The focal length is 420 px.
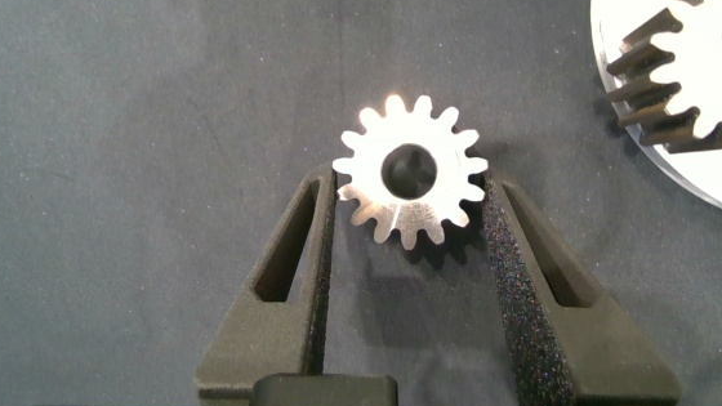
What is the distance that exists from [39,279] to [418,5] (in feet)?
0.561

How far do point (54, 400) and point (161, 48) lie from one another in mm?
138

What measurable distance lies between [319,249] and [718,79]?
0.100 m

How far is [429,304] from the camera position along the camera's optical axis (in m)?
0.142

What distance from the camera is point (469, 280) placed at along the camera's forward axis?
0.140 metres

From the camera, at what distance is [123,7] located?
151 millimetres

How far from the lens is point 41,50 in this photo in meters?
0.156

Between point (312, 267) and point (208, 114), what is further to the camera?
point (208, 114)

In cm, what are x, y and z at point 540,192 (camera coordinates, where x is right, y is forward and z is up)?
(5.9, 13.5, 0.3)

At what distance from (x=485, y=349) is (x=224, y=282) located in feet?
0.306

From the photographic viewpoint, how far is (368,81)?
0.459ft

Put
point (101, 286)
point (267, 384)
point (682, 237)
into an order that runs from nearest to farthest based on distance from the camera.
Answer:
point (267, 384)
point (682, 237)
point (101, 286)

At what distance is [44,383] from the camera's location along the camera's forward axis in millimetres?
163

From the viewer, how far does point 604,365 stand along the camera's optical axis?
67 mm

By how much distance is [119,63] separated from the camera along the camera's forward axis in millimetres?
152

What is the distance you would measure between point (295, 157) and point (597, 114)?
10.1 centimetres

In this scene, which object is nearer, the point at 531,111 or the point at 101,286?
the point at 531,111

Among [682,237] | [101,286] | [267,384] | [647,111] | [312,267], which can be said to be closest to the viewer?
[267,384]

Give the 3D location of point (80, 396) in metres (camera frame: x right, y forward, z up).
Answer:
(-0.106, 0.161, -0.073)

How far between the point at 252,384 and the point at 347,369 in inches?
3.49

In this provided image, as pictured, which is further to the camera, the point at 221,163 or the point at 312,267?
the point at 221,163

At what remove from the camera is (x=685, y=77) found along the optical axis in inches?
3.73

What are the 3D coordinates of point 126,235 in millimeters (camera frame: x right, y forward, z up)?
(-86, 155, -12)
